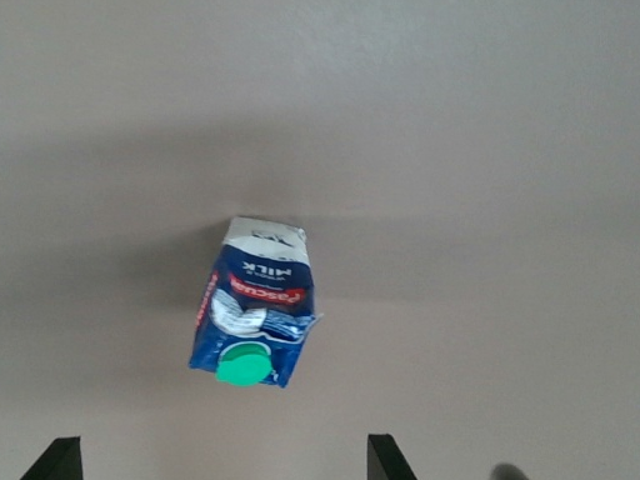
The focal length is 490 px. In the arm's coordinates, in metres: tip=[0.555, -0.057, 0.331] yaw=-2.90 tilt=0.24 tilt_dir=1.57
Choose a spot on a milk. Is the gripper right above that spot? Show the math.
Milk: pixel (254, 319)
Spot straight below the gripper: (259, 224)
Gap right in the picture ~ 0.002 m
Gap up in the picture ~ -0.020 m
Picture right, in the arm's axes = (cos(yaw), sin(yaw)) = (cos(-2.90), sin(-2.90)) = (-0.971, -0.239)
Picture up, in the arm's axes = (-sin(yaw), cos(yaw)) = (0.239, -0.971)
Move = gap right * picture right + gap up * picture up = 0.002 * (-0.971, -0.239) + (-0.020) * (0.239, -0.971) = (-0.007, 0.019) m
Goal = tip + move = (0.555, -0.057) + (-0.007, 0.019) = (0.548, -0.038) m
Length of the move = sqrt((-0.007)**2 + 0.019**2) = 0.02025 m
Lined up (within 0.02 m)? 0.02025 >= 0.02, so no
